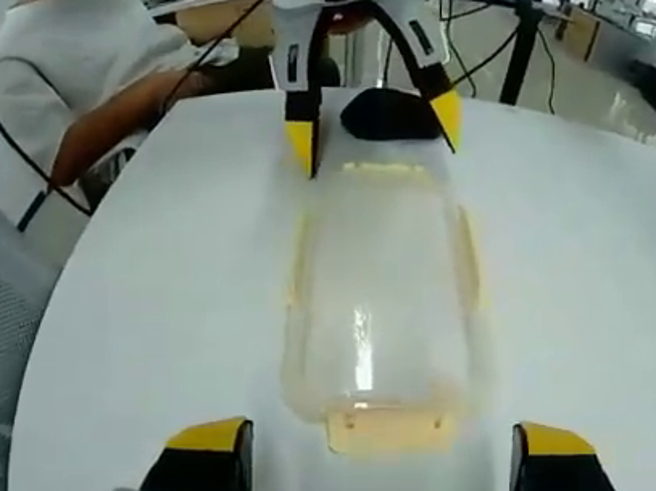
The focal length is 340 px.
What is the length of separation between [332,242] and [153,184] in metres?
0.184

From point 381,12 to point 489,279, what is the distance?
0.630ft

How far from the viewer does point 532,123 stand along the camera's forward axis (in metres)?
0.332

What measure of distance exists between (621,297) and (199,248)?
1.033 feet

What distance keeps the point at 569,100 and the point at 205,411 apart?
3139 millimetres

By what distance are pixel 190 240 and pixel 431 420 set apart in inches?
7.72

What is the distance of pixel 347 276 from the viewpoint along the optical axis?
0.208 metres

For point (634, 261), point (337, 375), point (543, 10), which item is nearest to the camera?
point (337, 375)

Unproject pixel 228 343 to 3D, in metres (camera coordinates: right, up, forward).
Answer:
(-0.059, -0.055, 0.184)

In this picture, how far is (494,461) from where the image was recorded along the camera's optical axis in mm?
131

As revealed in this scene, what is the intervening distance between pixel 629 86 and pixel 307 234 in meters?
5.039

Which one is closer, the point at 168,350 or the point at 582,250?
the point at 168,350

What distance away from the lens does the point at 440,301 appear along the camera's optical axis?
0.193 m

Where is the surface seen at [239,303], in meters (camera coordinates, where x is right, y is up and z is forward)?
(-0.055, -0.035, 0.200)

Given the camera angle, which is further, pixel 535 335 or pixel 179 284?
pixel 179 284

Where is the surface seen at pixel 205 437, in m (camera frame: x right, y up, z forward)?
(-0.040, -0.058, 0.088)

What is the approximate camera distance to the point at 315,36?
200mm

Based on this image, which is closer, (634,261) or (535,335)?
(535,335)

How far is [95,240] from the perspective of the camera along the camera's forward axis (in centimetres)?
24.3

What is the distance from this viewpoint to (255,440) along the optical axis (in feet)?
0.488

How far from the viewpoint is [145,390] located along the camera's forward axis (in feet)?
0.543

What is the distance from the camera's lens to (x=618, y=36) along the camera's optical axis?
239.2 cm

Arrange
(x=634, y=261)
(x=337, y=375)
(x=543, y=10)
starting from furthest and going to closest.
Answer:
(x=543, y=10), (x=634, y=261), (x=337, y=375)
